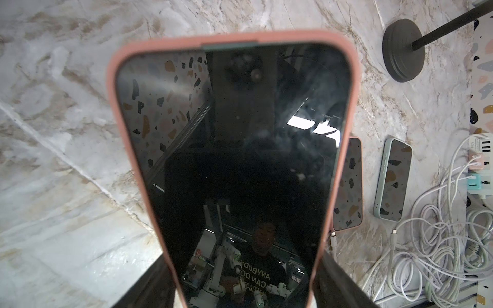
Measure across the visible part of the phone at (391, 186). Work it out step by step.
Physical span ~ 14.9 cm
Opposite edges: (386, 219), (400, 140)
Apparent span = sqrt((400 - 386)**2 + (219 - 140)**2) = 80 px
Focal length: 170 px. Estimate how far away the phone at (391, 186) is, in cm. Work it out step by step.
Distance from the camera = focal length * physical span / apparent span = 170 * 14.9 / 80 = 31.7 cm
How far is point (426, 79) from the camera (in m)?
0.390
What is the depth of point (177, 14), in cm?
20.7
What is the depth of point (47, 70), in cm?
16.7
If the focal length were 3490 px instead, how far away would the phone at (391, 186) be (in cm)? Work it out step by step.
Distance from the camera = focal length * physical span / apparent span = 3490 * 14.9 / 80 = 650.0 cm
